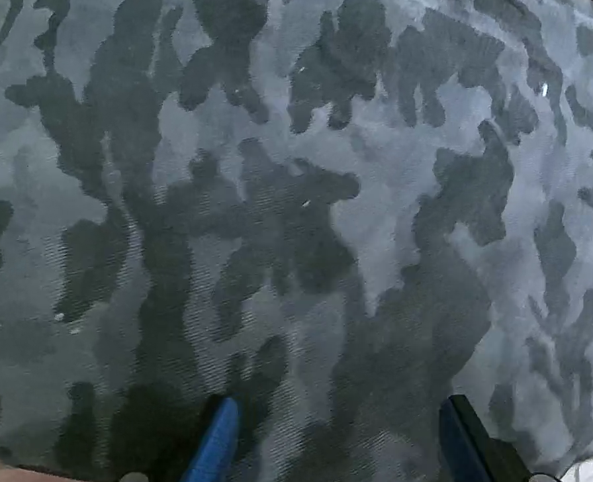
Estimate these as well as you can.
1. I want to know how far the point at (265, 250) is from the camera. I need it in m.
The camera is separated from the point at (265, 250) by 0.161 metres.
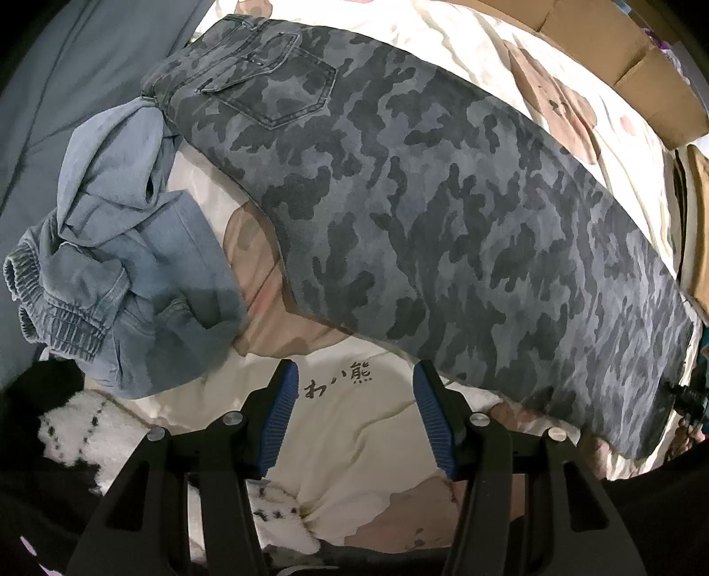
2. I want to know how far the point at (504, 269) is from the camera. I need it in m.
The camera is separated from the point at (504, 269) by 0.240 metres.
